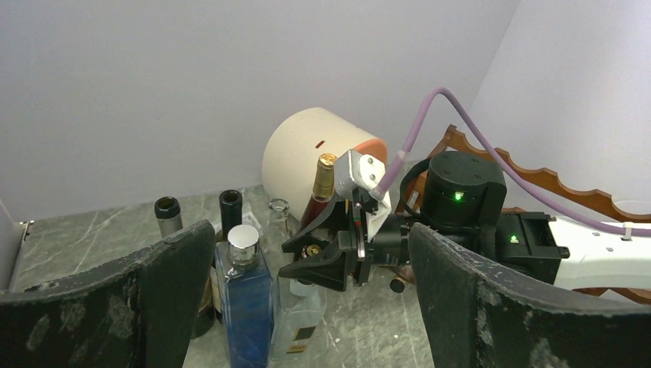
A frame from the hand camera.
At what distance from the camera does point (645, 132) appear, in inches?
25.9 inches
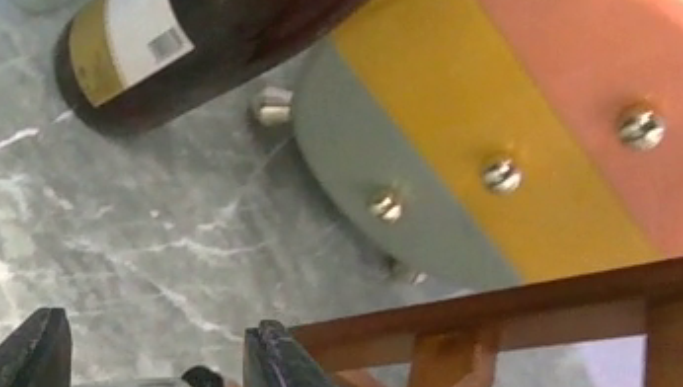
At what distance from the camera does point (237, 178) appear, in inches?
20.5 inches
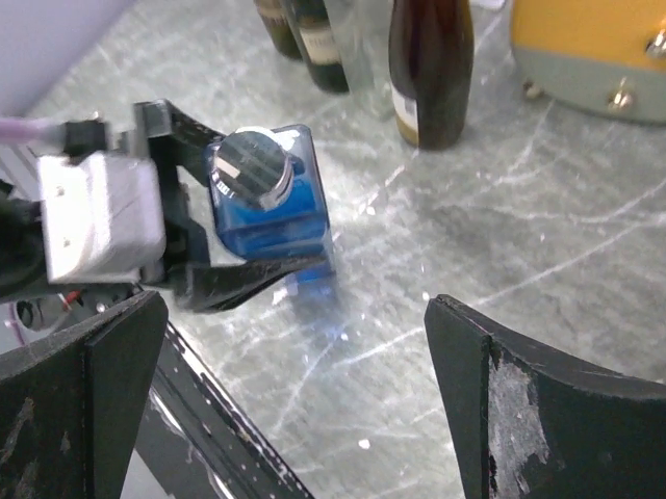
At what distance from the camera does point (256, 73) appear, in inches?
23.4 inches
